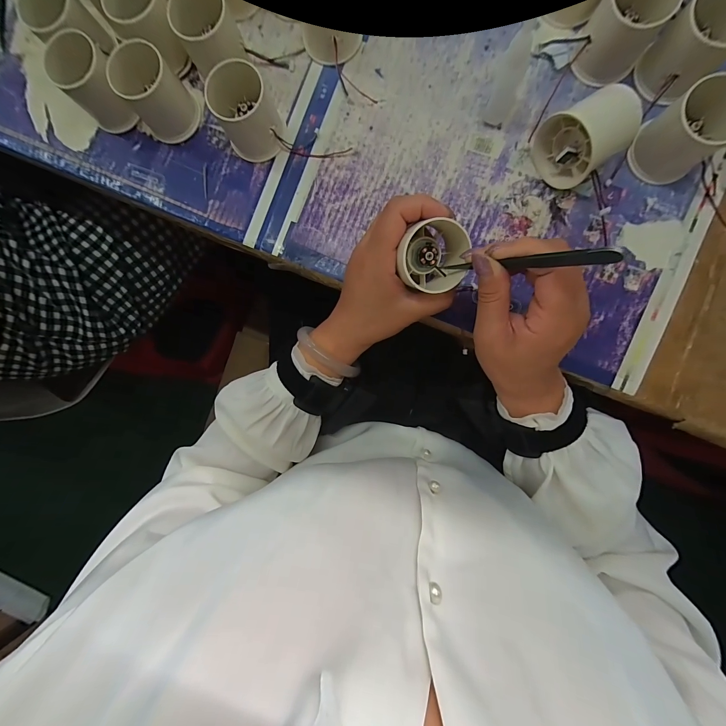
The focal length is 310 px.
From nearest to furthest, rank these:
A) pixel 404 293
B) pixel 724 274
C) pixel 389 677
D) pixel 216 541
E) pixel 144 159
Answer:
pixel 389 677
pixel 216 541
pixel 404 293
pixel 724 274
pixel 144 159

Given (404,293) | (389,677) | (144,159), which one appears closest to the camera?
(389,677)

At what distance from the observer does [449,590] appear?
0.176m

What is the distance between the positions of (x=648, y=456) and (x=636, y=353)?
4.304 feet

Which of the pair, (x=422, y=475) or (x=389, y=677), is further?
(x=422, y=475)

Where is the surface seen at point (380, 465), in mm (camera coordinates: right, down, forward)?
(14, 84, 254)

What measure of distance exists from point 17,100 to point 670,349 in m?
0.688

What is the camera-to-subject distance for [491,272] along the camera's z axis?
192mm

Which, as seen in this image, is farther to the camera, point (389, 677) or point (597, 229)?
point (597, 229)

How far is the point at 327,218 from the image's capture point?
30.1 centimetres

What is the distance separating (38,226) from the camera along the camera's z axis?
1.483 ft

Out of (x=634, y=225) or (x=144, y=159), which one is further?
(x=144, y=159)

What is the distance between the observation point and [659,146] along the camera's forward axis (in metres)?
0.260

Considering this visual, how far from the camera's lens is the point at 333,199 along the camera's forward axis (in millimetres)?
299

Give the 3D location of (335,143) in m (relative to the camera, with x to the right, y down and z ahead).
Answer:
(-0.026, -0.212, 0.297)

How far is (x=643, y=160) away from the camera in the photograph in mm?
270

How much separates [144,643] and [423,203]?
290 millimetres

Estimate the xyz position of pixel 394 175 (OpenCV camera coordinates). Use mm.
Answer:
(30, -179, 294)

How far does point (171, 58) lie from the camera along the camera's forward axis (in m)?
0.283

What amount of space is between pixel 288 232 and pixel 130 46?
198 millimetres

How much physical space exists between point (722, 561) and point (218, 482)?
159.5 cm

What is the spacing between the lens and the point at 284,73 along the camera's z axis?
0.301m

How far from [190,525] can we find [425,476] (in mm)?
169
